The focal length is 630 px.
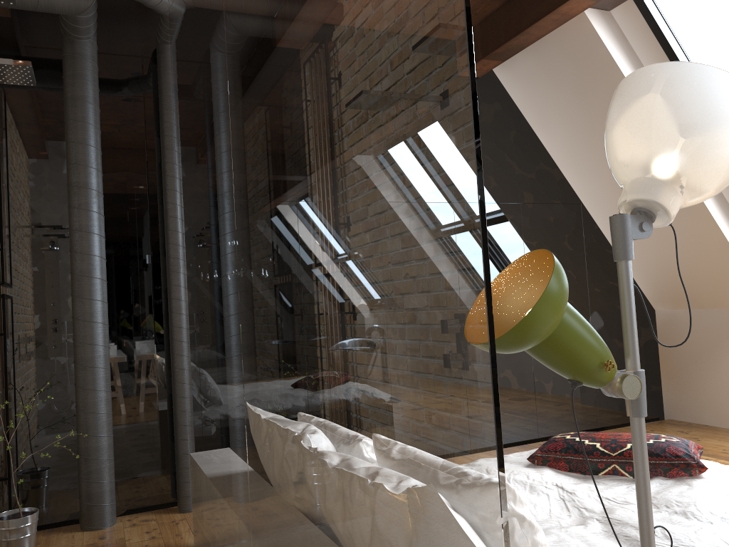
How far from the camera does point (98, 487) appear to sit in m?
3.70

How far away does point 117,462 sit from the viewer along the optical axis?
3995 mm

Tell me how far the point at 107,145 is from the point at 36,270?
911mm

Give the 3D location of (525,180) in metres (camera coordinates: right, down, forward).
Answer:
(1.39, -0.80, 5.43)

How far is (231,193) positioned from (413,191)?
4.28 ft

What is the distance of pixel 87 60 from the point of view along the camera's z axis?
3857 mm

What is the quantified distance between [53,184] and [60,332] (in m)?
0.93

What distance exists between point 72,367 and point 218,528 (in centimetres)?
188

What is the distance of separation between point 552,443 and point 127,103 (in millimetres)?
3342

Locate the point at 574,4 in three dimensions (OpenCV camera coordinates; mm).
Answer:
(1356, -1738, 4084)

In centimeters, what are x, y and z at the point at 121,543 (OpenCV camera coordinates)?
(-133, 147, 344)

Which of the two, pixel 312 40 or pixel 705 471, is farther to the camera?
pixel 705 471

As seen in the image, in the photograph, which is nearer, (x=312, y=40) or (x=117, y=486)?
(x=312, y=40)

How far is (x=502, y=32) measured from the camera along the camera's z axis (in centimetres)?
467

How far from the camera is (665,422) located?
5657mm

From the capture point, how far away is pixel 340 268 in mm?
1217

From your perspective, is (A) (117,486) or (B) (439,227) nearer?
(B) (439,227)

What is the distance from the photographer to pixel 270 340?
172 cm

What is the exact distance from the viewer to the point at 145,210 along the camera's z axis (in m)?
4.17

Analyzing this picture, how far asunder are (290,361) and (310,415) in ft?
0.59

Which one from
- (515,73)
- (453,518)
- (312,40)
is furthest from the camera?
(515,73)

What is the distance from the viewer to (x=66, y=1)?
3437mm

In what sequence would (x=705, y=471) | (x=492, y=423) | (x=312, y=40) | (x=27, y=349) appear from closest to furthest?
(x=492, y=423) → (x=312, y=40) → (x=705, y=471) → (x=27, y=349)
